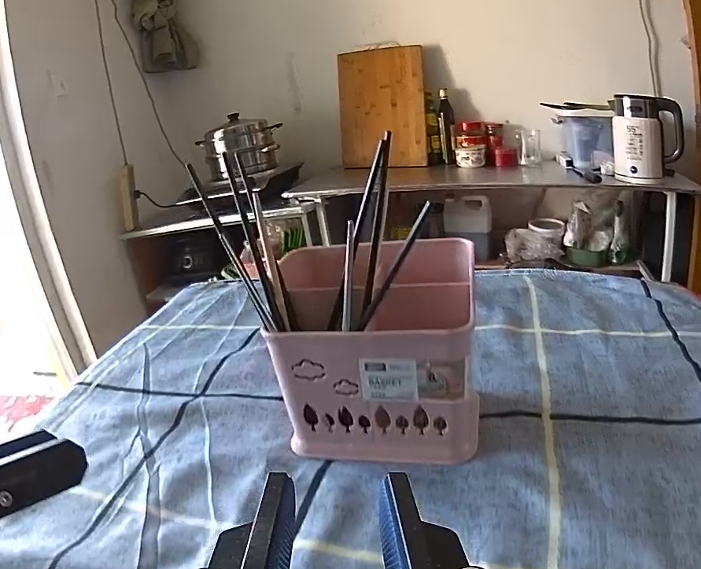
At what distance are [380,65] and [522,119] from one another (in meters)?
0.516

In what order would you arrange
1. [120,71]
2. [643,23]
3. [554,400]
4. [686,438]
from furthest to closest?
[120,71] > [643,23] > [554,400] > [686,438]

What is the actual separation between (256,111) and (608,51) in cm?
132.0

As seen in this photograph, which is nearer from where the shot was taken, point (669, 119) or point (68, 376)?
point (669, 119)

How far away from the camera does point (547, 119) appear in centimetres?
151.3

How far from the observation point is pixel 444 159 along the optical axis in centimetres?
162.4

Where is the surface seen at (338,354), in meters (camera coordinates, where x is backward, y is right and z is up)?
(-0.323, -0.008, -0.047)

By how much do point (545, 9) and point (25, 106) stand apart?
5.544 ft

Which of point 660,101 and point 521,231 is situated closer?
point 660,101

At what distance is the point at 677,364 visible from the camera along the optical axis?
1.282 ft

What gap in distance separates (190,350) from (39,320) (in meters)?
1.235

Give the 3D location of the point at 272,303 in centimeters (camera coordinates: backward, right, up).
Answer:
(-35.2, -5.7, -1.4)

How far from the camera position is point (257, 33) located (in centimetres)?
167.9

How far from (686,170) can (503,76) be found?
679 mm

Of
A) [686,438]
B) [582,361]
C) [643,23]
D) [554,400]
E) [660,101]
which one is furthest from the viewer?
[643,23]

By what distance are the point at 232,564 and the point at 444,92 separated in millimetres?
1673

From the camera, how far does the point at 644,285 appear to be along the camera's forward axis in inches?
21.32

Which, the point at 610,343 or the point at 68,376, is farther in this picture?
the point at 68,376

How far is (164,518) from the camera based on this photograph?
30.8 centimetres

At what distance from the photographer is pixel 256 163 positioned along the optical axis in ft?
5.115

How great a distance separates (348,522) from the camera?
0.290 m

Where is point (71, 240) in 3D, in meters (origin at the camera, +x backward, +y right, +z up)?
(-1.384, -0.895, 0.177)

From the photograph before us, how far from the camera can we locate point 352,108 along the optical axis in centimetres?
166.0
